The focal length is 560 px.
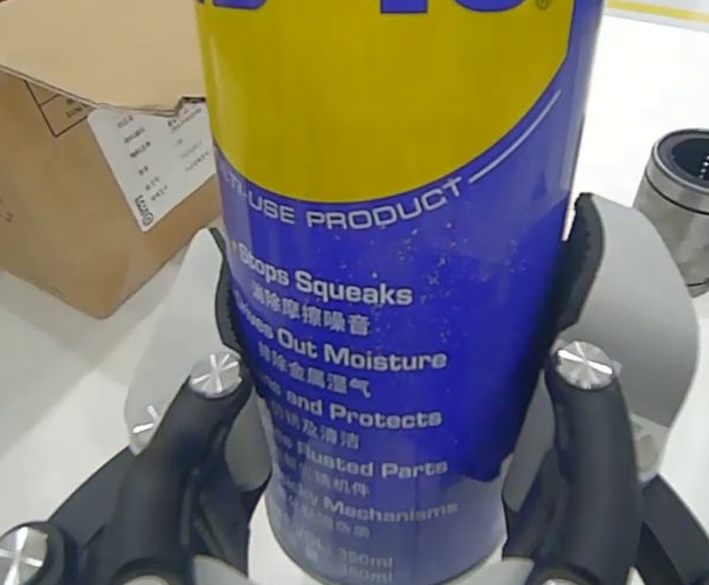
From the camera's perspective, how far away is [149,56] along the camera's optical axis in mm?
163

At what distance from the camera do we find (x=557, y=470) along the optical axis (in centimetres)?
7.8

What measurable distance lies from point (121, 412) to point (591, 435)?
24.3 centimetres

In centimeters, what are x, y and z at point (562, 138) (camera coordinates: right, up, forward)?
(2.9, 2.2, 7.6)

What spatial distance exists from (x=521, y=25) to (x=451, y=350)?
0.048 metres

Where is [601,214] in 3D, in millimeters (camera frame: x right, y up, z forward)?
(45, 14, 99)

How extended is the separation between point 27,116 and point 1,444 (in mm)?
148

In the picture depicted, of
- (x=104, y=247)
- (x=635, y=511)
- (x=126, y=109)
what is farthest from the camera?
(x=104, y=247)

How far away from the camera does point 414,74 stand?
63 mm

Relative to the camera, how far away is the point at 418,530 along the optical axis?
0.362ft

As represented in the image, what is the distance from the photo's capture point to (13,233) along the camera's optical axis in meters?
0.285

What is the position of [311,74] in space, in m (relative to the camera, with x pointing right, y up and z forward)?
(-0.005, 0.026, 0.065)

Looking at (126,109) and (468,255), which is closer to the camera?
(468,255)

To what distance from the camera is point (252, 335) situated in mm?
99

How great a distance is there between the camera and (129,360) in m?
0.288

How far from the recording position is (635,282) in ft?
0.290

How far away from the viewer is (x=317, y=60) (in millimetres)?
63

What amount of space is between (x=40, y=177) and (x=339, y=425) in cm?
21.2

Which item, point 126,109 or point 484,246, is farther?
point 126,109

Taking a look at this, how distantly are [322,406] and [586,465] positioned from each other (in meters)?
0.043

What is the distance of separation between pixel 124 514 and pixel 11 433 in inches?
9.33

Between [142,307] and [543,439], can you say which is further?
[142,307]

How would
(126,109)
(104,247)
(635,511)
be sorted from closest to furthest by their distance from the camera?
(635,511), (126,109), (104,247)
